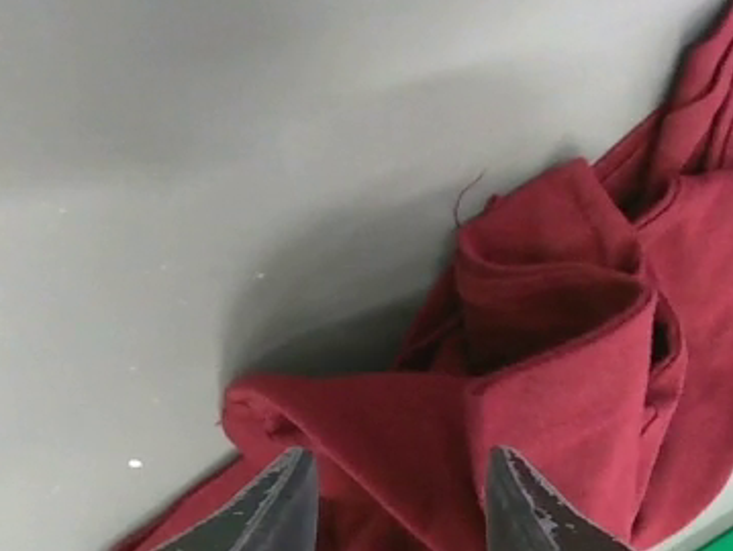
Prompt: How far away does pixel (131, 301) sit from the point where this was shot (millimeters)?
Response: 196

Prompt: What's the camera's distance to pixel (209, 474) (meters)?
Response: 0.242

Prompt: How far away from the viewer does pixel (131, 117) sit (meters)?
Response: 0.172

